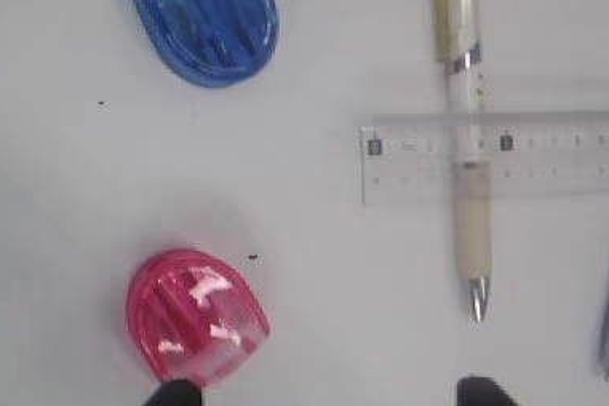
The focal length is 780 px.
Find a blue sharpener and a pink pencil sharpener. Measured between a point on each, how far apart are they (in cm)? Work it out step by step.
Blue sharpener: pixel (206, 10), depth ≈ 22.3 cm
Pink pencil sharpener: pixel (199, 317), depth ≈ 22.8 cm
Gap across the image ≈ 8.8 cm
Depth gap = 22.8 - 22.3 = 0.5 cm
Straight-line distance = √(gap across the image² + depth gap²) = √(8.8² + 0.5²) = 8.8 cm
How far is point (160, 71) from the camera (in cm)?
23.7
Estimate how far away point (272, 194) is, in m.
0.251
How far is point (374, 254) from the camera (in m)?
0.265
